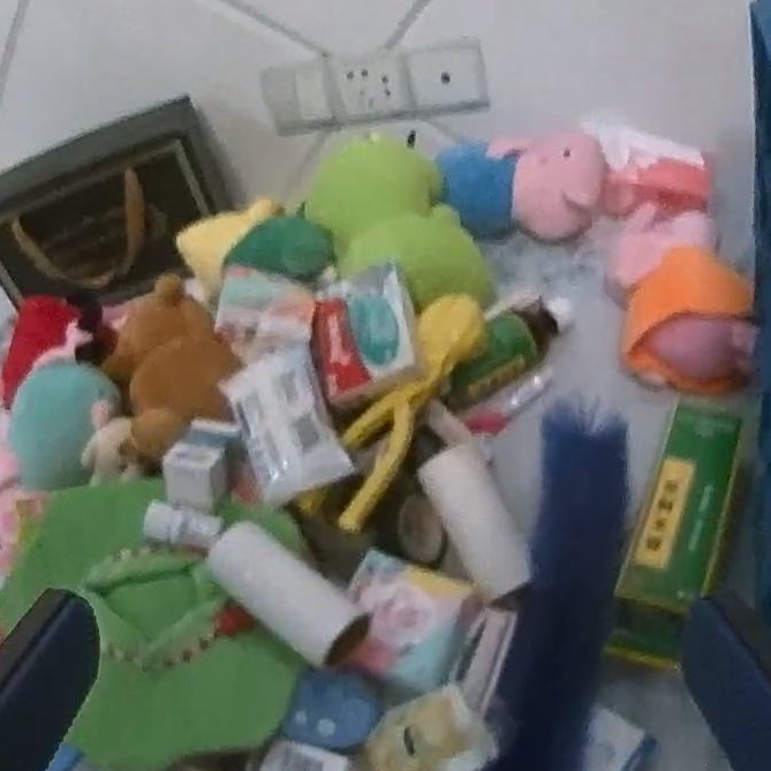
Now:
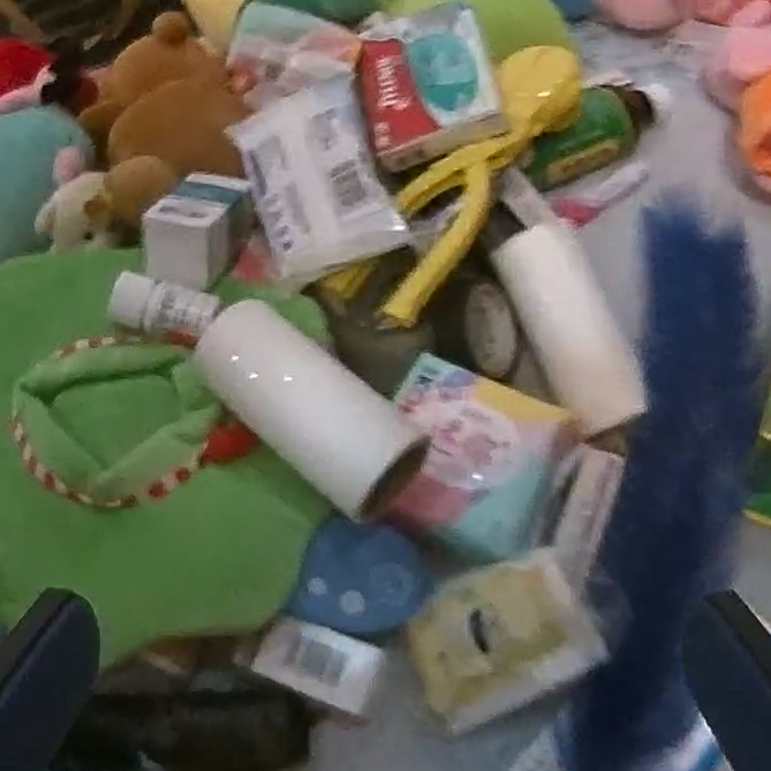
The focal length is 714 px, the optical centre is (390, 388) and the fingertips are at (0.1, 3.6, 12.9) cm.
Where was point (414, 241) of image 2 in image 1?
[357, 470]
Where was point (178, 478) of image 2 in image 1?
[200, 647]
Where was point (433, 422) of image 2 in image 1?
[375, 601]
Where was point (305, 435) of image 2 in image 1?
[285, 613]
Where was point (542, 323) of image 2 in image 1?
[453, 522]
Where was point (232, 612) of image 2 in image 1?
[241, 735]
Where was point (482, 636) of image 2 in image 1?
[411, 745]
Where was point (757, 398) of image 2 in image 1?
[619, 562]
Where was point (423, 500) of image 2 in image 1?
[370, 655]
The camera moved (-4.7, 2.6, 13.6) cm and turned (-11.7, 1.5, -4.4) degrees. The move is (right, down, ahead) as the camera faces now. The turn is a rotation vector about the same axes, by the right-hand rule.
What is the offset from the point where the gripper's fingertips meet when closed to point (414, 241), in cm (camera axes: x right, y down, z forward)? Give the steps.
Match in image 1: (357, 470)
Lens distortion: small
Without the rotation = (357, 470) rotated by (11.7, -1.5, 4.4) degrees = (338, 320)
Shift in y = 320 - 241 = 79 px
Pixels from centre = 320 - 388 = -68 px
Depth = (focal length * move down - pixels from centre * move ahead) / shift = (714 * 2.6 - (-68) * 13.6) / 79 = (1856.4 - (-924.8)) / 79 = 2781.2 / 79 = 35.2 cm
Right of the camera = (x - centre x) * depth / focal length = (414 - 390) * 35.2 / 714 = 1.2 cm
Down from the camera = (y - centre y) * depth / focal length = (241 - 388) * 35.2 / 714 = -7.2 cm
From the fingertips = (right, down, depth) - fingertips = (1.2, -7.2, 35.2) - (0.1, 3.6, 12.9) = (1.1, -10.8, 22.3) cm
If I closed now, would that point be between the fingertips? no
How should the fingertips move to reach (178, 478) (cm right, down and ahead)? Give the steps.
Match in image 1: (200, 647)
Lens distortion: too large to triangulate
Depth ≈ 29.1 cm
Right of the camera ≈ -9.0 cm
Down from the camera ≈ 3.8 cm
From the fingertips = (right, down, depth) - fingertips = (-9.0, 3.8, 29.1) - (0.1, 3.6, 12.9) = (-9.1, 0.2, 16.2) cm
If I closed now, would that point be between the fingertips? no
